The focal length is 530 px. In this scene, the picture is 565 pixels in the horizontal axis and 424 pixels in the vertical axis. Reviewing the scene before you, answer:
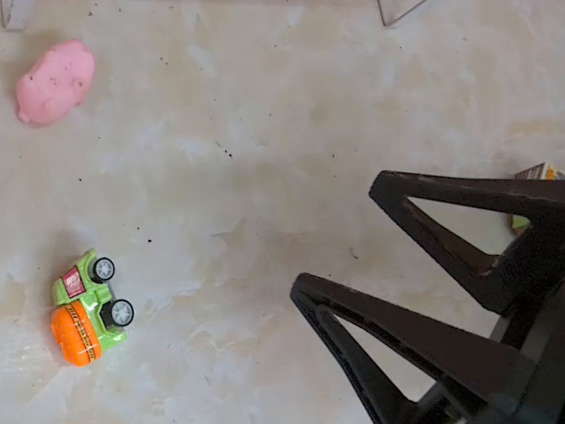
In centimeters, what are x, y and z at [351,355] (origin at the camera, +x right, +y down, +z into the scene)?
(2.4, 5.4, 23.2)

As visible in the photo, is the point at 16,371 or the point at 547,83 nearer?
the point at 16,371

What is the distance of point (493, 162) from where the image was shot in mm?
481

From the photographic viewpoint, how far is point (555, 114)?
537 millimetres

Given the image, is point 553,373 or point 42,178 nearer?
point 553,373

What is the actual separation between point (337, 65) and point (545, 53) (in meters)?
0.216

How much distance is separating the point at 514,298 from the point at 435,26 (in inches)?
10.21

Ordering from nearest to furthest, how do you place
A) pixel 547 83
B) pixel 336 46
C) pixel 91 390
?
1. pixel 91 390
2. pixel 336 46
3. pixel 547 83

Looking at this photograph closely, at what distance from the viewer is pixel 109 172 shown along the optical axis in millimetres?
295

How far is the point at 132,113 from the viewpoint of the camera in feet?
1.025

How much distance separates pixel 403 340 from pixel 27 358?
0.171 meters

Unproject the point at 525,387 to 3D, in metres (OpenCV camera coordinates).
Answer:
(0.067, 0.050, 0.192)

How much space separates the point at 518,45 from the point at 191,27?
0.298 metres

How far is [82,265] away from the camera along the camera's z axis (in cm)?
24.6

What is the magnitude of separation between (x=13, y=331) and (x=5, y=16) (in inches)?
6.62

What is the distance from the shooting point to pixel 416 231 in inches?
11.48

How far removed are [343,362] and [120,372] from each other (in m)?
0.116

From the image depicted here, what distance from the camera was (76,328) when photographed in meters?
0.240

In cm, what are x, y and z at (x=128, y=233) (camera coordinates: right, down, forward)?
(-8.7, 1.1, 29.3)

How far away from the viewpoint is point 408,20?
1.468ft

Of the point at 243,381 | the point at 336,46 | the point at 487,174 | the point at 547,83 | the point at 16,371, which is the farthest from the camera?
the point at 547,83

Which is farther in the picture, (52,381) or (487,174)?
(487,174)

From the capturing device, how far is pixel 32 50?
283mm
